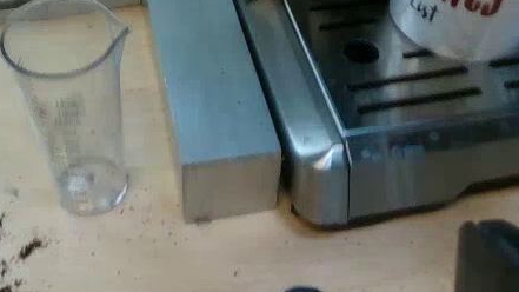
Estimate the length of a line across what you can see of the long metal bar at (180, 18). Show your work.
True size ≈ 5.1 cm
Opposite edges: (150, 25), (235, 8)
Apparent size = √((235 − 150)² + (25 − 8)²) = 87 px
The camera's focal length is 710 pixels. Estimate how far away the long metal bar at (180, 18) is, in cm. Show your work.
Distance from the camera = focal length × true size / apparent size = 710 × 5.1 / 87 = 41.6 cm
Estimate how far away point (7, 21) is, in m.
0.326
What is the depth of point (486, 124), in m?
0.358
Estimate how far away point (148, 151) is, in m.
0.417
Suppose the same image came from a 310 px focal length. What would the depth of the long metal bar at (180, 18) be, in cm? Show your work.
Distance from the camera = focal length × true size / apparent size = 310 × 5.1 / 87 = 18.2 cm
